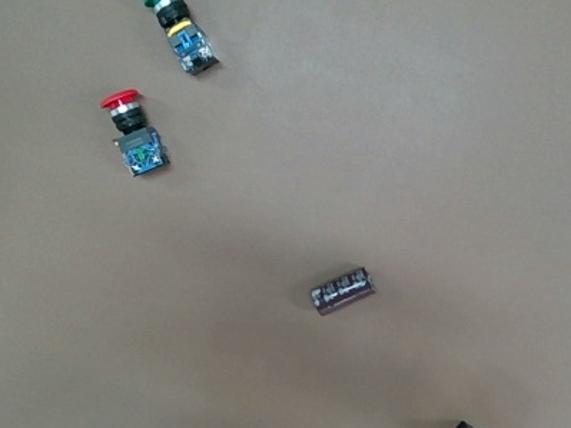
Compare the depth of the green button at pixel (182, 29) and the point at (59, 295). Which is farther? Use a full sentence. Between the point at (59, 295) and the green button at pixel (182, 29), the one that lies farther from the camera is the point at (59, 295).
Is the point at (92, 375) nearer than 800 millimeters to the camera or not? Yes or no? Yes.
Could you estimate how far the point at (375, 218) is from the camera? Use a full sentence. In this image, the depth of the point at (375, 218) is roughly 569 millimeters.
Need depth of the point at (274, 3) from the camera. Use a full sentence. The z-distance from the camera to the point at (274, 3) is 550 millimeters.
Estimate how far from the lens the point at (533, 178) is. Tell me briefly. The point at (533, 178) sits 550 millimeters from the camera.
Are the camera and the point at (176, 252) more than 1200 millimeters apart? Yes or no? No.
